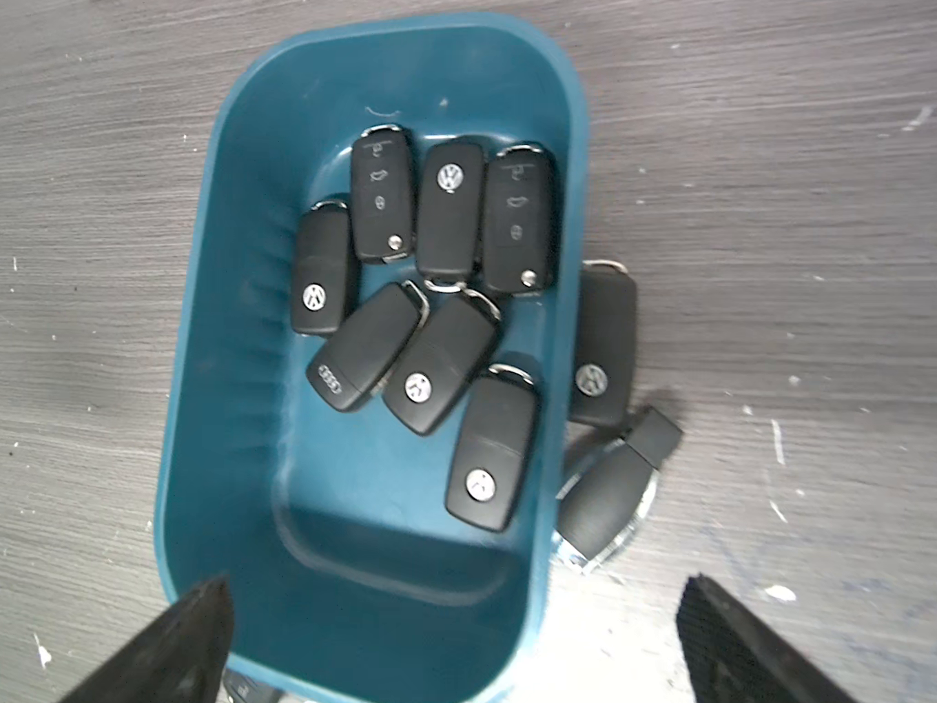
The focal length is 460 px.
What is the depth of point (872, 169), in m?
0.19
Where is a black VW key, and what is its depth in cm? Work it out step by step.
Location: (381, 151)
Edge pixels: (382, 125), (382, 262)
Span in pixels = 262 − 125 = 137 px
Physical span ≈ 6.6 cm
Distance = focal length × physical span / span in pixels = 460 × 6.6 / 137 = 22.2 cm
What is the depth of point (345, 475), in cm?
24.6
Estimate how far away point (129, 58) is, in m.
0.33
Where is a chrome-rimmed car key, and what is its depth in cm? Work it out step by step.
Location: (514, 240)
Edge pixels: (517, 145), (517, 293)
Span in pixels = 293 − 145 = 148 px
Physical span ≈ 6.6 cm
Distance = focal length × physical span / span in pixels = 460 × 6.6 / 148 = 20.5 cm
